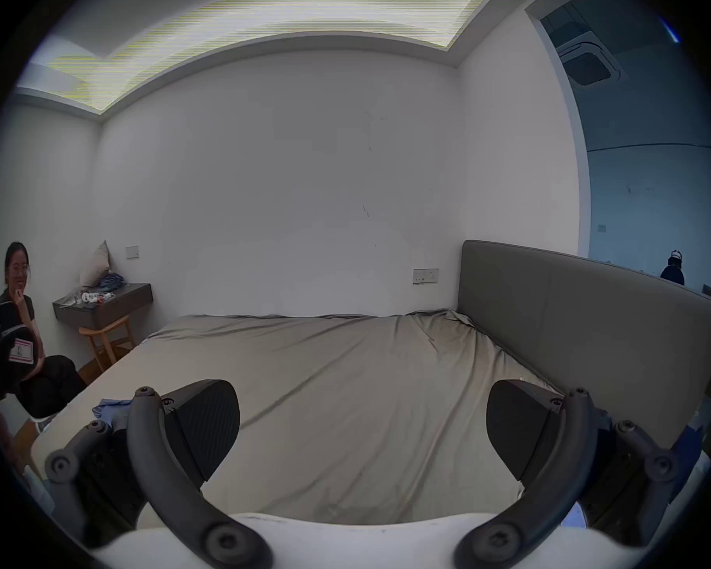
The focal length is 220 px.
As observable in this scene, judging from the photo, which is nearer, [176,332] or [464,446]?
[464,446]

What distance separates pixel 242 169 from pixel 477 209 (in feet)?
4.847

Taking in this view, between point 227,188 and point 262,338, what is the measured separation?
92.1cm

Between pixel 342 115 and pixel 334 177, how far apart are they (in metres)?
0.417

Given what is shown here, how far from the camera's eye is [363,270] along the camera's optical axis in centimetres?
135.1

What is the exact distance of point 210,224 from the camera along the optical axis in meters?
1.184

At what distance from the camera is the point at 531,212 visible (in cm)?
77.9

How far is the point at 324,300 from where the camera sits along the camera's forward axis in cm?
137.4

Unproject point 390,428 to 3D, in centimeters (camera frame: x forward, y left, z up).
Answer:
(55.9, -9.9, -42.3)

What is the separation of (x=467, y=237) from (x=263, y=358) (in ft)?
4.606

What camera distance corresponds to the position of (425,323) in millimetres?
1278

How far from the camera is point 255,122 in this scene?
41.26 inches

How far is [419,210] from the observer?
128.9 centimetres

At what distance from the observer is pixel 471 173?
1.223 m

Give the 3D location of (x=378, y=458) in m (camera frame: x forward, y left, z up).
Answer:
(0.460, -0.057, -0.449)

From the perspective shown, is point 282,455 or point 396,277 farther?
point 396,277

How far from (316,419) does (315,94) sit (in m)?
1.657

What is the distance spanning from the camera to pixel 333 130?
1118mm

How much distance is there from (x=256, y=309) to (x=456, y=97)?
6.631 feet

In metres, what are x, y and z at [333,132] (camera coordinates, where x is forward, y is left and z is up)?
(1.122, 0.137, 0.901)

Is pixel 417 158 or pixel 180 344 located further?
pixel 417 158

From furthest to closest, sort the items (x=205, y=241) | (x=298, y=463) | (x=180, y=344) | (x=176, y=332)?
1. (x=205, y=241)
2. (x=176, y=332)
3. (x=180, y=344)
4. (x=298, y=463)

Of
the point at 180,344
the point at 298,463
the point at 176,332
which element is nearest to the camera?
the point at 298,463
